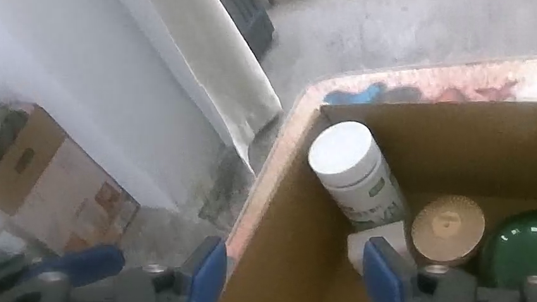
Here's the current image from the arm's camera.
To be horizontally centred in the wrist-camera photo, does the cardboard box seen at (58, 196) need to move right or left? Right.
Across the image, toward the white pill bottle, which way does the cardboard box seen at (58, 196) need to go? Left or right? Right.
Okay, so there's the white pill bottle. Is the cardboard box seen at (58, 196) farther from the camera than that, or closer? Farther.
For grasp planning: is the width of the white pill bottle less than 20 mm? No.
